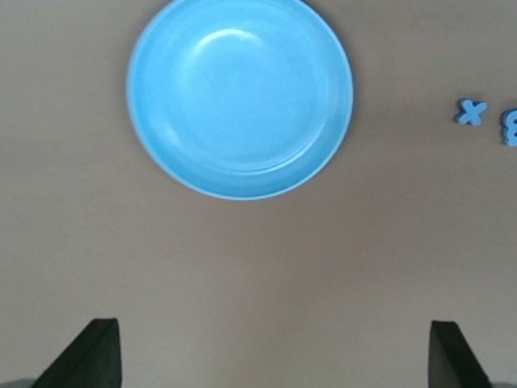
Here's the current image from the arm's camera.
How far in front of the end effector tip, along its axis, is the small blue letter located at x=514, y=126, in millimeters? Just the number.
361
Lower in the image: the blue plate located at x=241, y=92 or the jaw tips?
the jaw tips
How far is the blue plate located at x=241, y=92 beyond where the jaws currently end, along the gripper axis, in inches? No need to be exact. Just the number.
13
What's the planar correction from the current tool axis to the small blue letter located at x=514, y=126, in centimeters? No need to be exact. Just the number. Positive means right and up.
(22, 6)
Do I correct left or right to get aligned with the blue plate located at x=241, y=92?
left
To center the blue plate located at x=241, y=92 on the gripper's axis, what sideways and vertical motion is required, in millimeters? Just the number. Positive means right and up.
(-52, 90)
